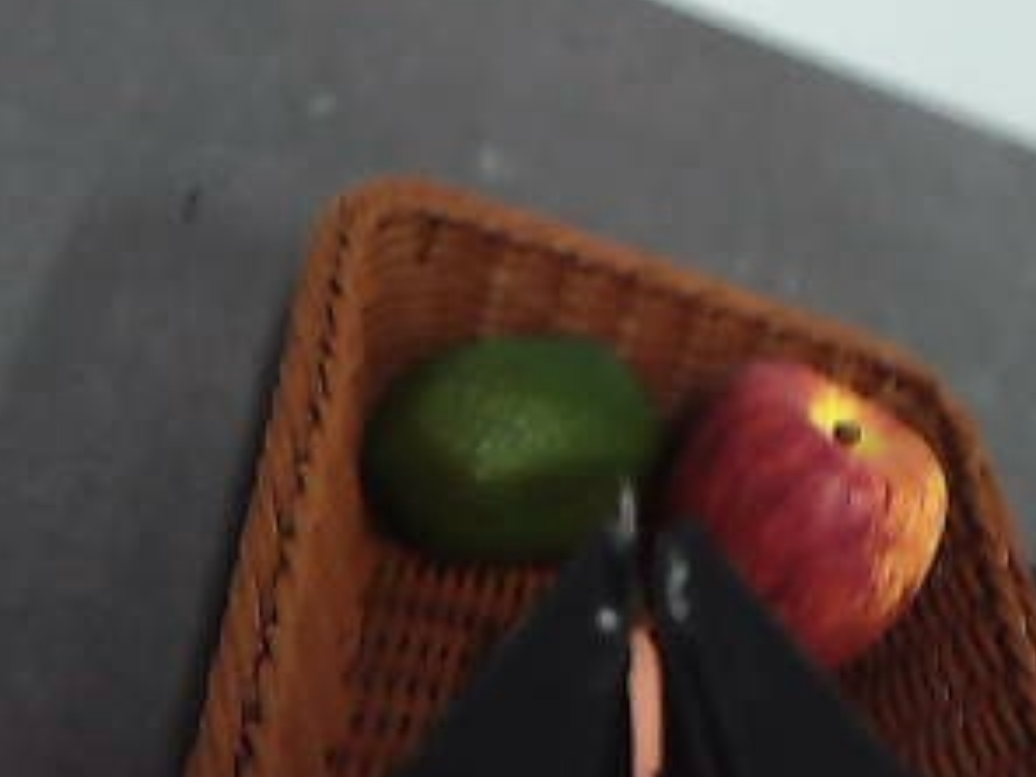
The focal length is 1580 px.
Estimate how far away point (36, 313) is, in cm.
42.5
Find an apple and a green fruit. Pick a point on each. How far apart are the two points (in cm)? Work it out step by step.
Apple: at (806, 477), depth ~ 38.1 cm
Green fruit: at (512, 442), depth ~ 37.3 cm
Offset in the image plane ~ 7.0 cm
Depth offset = 38.1 - 37.3 = 0.8 cm
Total distance = sqrt(offset in the image plane**2 + depth offset**2) = sqrt(7.0**2 + 0.8**2) = 7.0 cm
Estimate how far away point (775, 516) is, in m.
0.379
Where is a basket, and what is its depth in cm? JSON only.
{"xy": [355, 635], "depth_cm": 36.6}
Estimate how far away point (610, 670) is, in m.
0.101
